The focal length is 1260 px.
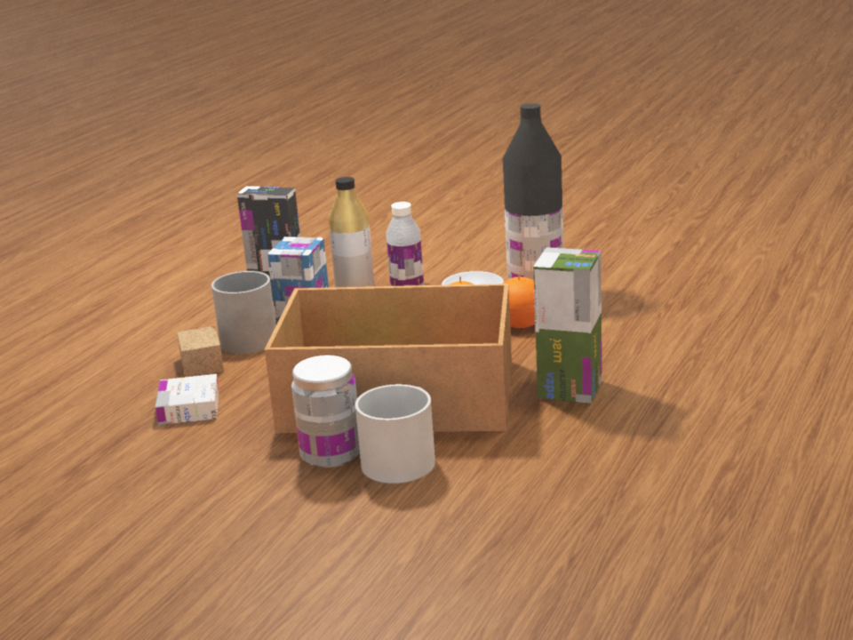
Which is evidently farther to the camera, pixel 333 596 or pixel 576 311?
pixel 576 311

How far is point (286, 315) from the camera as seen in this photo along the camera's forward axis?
66.39 inches

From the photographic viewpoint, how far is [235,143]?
2.94 m

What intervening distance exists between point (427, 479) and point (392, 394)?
0.388 ft

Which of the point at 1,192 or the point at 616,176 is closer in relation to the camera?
the point at 616,176

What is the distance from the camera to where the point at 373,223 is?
7.745 feet

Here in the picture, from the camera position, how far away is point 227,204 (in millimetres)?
2527

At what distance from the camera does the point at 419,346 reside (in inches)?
61.55

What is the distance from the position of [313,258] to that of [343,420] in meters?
0.45

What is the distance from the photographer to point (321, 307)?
1.77 m

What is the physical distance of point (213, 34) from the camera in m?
4.23

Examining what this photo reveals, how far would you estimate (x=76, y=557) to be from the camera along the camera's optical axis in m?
1.40

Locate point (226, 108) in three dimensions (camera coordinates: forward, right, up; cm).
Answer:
(326.7, -52.0, 55.0)

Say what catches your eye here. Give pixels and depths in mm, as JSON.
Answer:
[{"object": "box", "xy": [296, 268], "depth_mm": 1896}]

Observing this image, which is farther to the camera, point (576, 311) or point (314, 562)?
point (576, 311)

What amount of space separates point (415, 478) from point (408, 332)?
0.32 m

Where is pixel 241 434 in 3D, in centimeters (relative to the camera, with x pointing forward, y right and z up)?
(163.6, -24.1, -14.8)

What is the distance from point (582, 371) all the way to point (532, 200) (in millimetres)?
338
